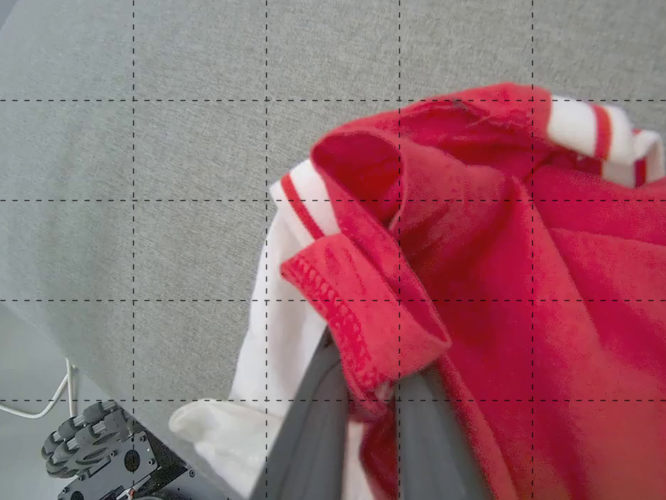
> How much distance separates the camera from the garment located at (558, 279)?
Looks like 10.1 cm.
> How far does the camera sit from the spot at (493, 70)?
Looks like 13.5 cm.
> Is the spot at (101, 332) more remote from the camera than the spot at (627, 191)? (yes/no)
Yes
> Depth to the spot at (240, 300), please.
I'd say 17.0 cm.
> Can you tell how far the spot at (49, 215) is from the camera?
The depth is 24.8 cm.
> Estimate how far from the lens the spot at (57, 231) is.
About 24.3 cm from the camera.
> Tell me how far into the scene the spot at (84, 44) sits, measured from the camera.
I'd estimate 25.6 cm.
